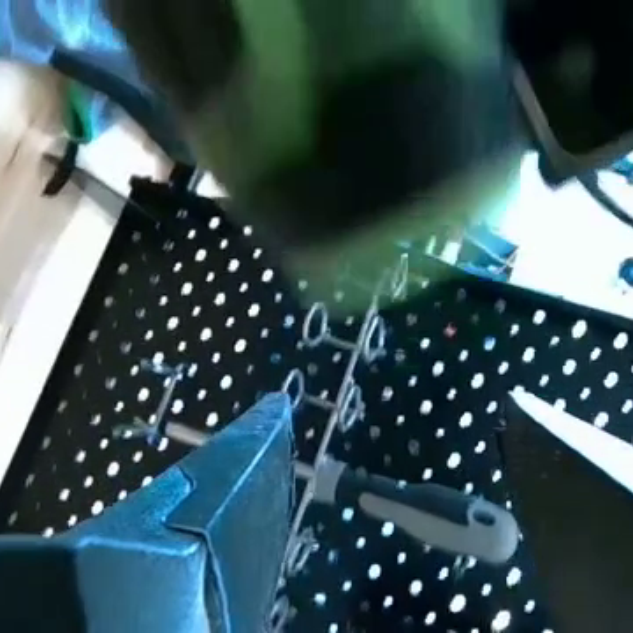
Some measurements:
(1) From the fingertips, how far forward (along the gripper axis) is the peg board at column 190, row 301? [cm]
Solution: 26.2 cm.
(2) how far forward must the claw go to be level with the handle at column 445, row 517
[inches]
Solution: 5.0 in.
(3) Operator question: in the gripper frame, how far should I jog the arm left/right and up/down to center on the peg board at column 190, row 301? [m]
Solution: Left by 0.116 m, then down by 0.067 m.
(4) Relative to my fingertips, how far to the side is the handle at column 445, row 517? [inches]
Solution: Right by 1.4 in.
